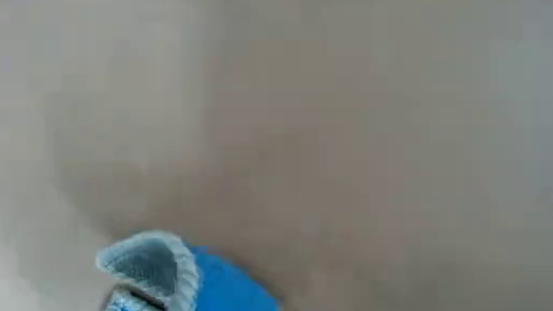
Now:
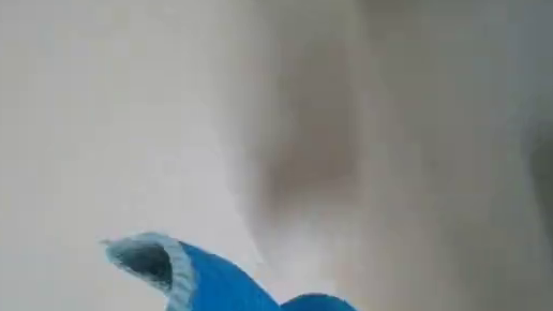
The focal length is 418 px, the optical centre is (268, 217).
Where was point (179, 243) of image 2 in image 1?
moved
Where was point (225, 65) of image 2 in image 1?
[181, 128]
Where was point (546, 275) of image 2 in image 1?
out of view
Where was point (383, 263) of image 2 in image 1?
out of view
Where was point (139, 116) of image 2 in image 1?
out of view
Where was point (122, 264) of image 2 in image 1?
moved
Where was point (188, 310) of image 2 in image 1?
moved
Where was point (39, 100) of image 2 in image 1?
out of view
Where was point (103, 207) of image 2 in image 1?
out of view
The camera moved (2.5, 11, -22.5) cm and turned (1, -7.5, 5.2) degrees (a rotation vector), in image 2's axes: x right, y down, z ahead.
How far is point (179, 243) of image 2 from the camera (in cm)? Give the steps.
In image 1: it moved, so can't triangulate
Depth by eye ≈ 11.6 cm
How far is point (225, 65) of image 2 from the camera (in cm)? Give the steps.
In image 1: (181, 128)
Lens distortion: small
Corrected for the turn = (181, 128) rotated by (-1, 7.5, -5.2) degrees = (230, 143)
Disparity in y = 143 − 65 = 78 px
Pixels from centre = 143 − 217 = -74 px
Depth = (focal length × move down − pixels from centre × move ahead) ÷ disparity = (418 × 11 − (-74) × (-22.5)) ÷ 78 = (4598 − 1665) ÷ 78 = 2933 ÷ 78 = 37.6 cm
